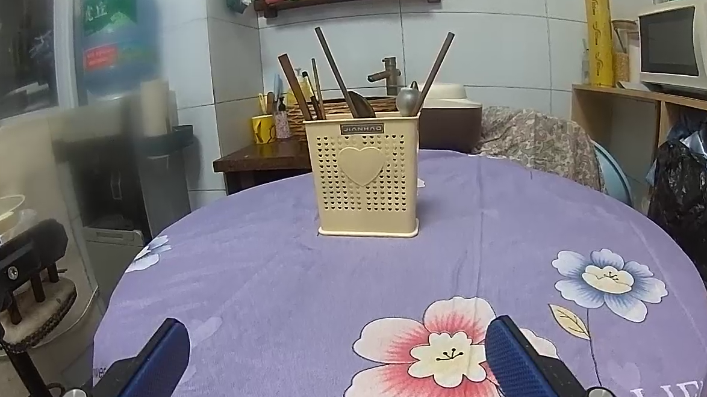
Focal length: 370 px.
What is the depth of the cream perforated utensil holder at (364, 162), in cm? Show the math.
Real size: about 13.1 cm
Edges: (312, 174), (416, 174)
Apparent size = 416 - 312 = 104 px
Distance = focal length * real size / apparent size = 370 * 13.1 / 104 = 46.6 cm
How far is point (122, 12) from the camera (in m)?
0.880
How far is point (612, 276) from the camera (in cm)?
32.1
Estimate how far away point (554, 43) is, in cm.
116.7
